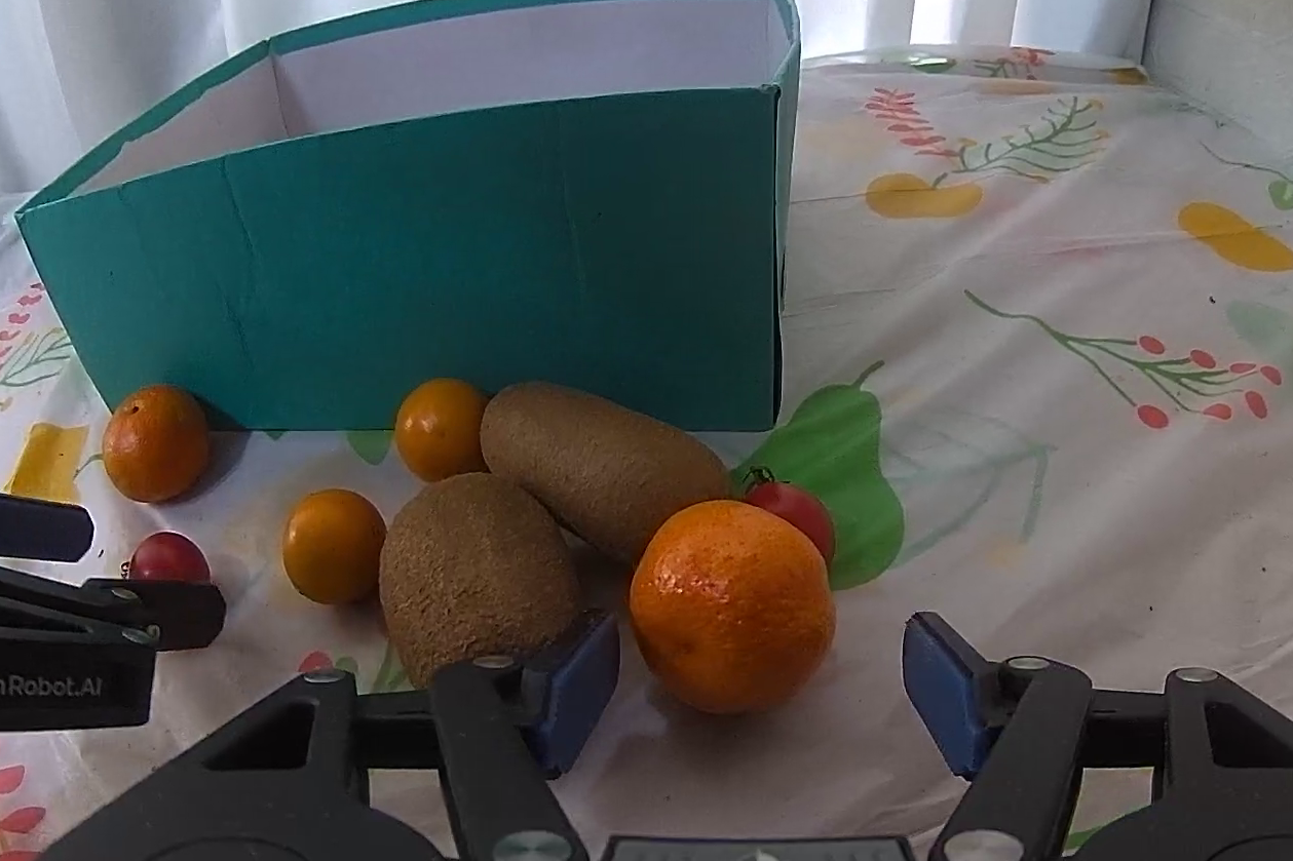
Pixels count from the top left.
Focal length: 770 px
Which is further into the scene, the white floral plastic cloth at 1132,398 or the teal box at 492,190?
the white floral plastic cloth
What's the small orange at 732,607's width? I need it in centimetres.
~4.3 centimetres
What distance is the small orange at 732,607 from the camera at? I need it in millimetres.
~146 millimetres
